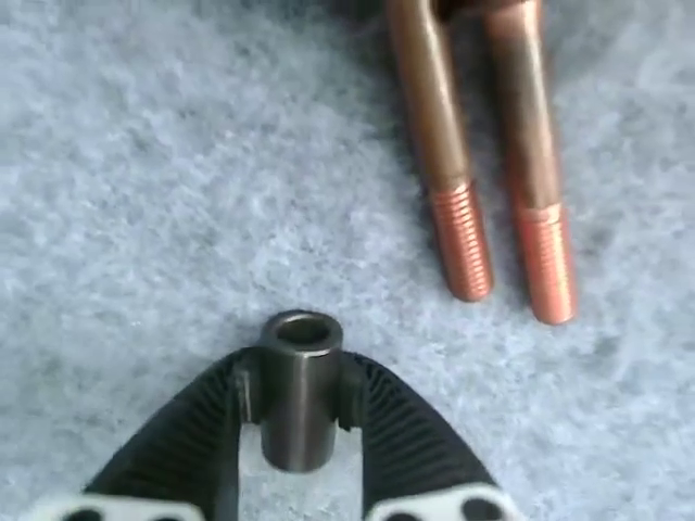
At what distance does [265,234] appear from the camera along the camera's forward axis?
98 millimetres

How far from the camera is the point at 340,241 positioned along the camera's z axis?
98 mm

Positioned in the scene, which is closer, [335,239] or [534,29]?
[534,29]

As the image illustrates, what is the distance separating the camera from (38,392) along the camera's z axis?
116mm

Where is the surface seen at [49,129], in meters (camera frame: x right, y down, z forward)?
(-0.052, -0.022, 0.088)

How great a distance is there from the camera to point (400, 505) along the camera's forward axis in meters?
0.074

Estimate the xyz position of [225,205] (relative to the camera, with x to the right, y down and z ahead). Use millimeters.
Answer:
(-22, -9, 95)

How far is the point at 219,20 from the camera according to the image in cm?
8.0

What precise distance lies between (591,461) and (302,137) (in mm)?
110

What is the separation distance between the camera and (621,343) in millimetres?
110

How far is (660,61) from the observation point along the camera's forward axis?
0.271 feet

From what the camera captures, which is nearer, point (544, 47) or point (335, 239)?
point (544, 47)

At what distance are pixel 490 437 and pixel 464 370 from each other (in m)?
0.023

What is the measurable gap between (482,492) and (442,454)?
1.1 cm

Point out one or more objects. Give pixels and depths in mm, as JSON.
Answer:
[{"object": "black sleeve", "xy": [299, 417], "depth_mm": 105}]

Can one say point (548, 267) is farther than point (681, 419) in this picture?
No

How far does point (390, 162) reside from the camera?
0.091m
